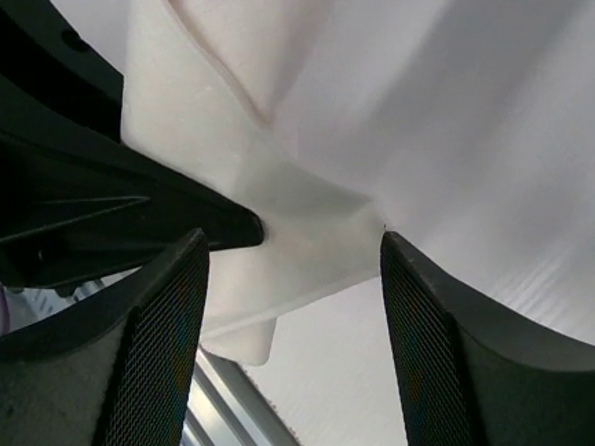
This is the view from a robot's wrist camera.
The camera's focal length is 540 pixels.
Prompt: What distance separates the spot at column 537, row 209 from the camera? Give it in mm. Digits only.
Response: 236

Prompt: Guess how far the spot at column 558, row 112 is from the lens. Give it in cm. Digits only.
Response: 22.7

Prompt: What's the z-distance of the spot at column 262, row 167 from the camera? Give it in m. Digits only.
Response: 0.146

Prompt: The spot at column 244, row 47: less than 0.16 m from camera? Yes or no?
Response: Yes.

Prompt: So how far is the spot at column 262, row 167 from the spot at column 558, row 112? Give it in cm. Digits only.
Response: 15.0

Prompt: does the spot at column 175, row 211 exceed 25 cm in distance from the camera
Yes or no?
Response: No.

